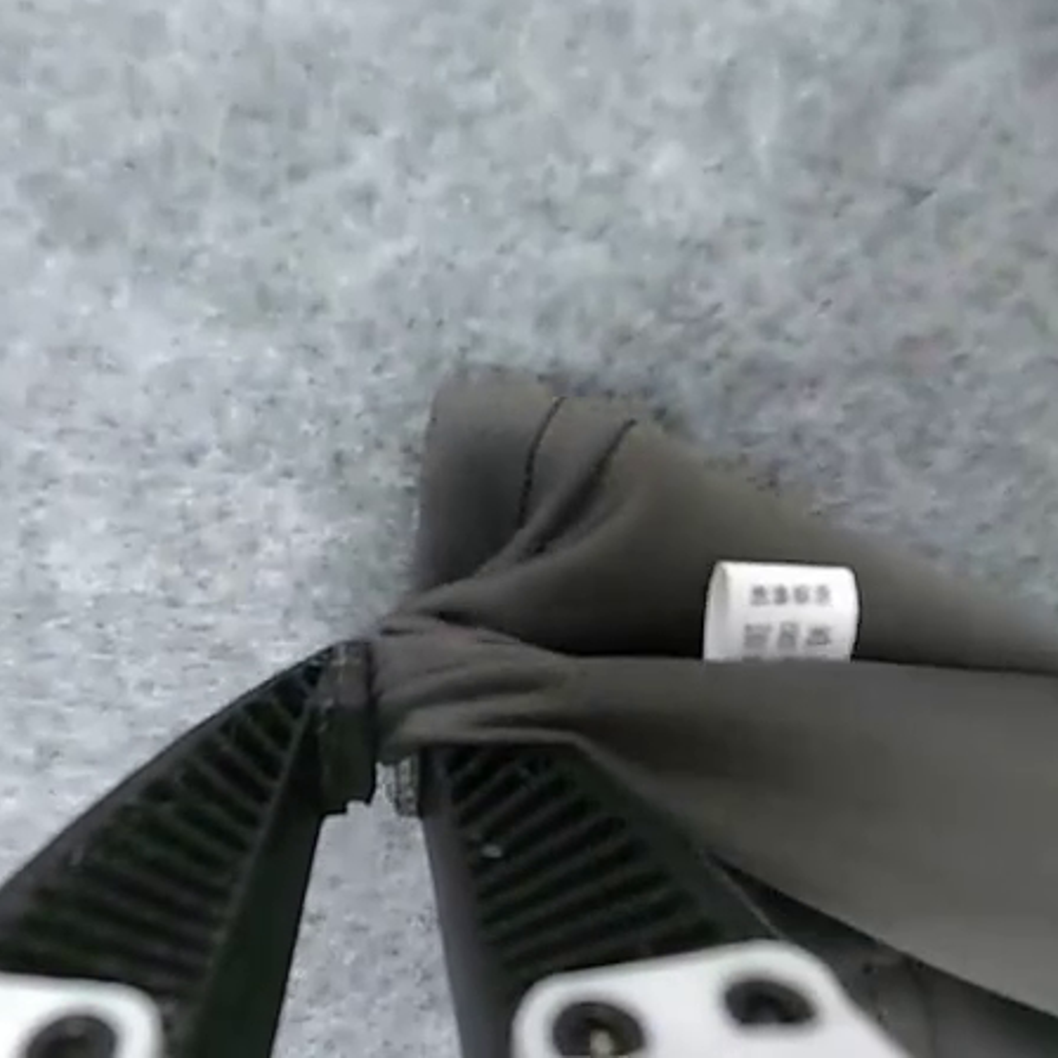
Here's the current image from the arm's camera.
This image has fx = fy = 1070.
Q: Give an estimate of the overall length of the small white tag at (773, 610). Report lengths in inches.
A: 0.6 inches.
